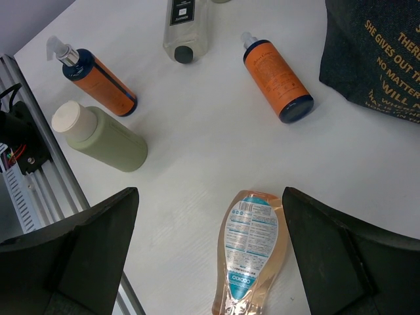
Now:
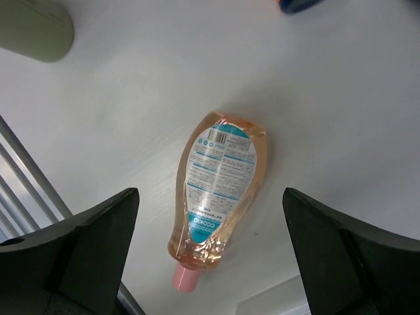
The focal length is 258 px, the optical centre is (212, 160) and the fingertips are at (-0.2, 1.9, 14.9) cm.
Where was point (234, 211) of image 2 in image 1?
[266, 268]
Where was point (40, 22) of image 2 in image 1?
[130, 146]
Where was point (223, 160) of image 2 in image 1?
[251, 224]
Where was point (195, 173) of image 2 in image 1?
[231, 237]
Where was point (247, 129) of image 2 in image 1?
[267, 198]
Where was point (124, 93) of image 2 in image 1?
[179, 187]
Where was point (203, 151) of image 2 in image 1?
[236, 219]
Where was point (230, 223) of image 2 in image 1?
[264, 280]
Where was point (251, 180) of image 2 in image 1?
[276, 240]
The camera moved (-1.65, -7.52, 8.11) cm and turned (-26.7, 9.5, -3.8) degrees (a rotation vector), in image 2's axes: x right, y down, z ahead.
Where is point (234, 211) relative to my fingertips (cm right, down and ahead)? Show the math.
Match in image 1: (266, 268)
Lens distortion: small
Without the rotation = (266, 268) rotated by (26.7, -9.5, 3.8) degrees = (217, 143)
Parallax in y = 143 - 211 = -68 px
Pixels from centre = 143 - 160 = -17 px
Depth = (focal length · move down - pixels from centre · move ahead) / parallax = (258 · (-7.52) - (-17) · 8.11) / (-68) = (-1940.16 - (-137.87)) / (-68) = -1802.29 / (-68) = 26.5 cm
Right of the camera = (x - centre x) · depth / focal length = (234 - 212) · 26.5 / 258 = 2.3 cm
Down from the camera = (y - centre y) · depth / focal length = (211 - 160) · 26.5 / 258 = 5.2 cm
From the fingertips = (right, down, depth) - fingertips = (2.3, 5.2, 26.5) - (-0.2, 1.9, 14.9) = (2.5, 3.3, 11.6) cm
Is that point where the fingertips would close? no
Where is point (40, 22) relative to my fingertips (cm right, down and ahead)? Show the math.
Match in image 1: (130, 146)
Lens distortion: small, but the shift is too small to rely on once the turn is undone
Depth by eye ≈ 25.5 cm
Right of the camera ≈ -17.3 cm
Down from the camera ≈ -13.8 cm
From the fingertips = (right, down, depth) - fingertips = (-17.3, -13.8, 25.5) - (-0.2, 1.9, 14.9) = (-17.1, -15.7, 10.6) cm
Is that point where the fingertips would close? no
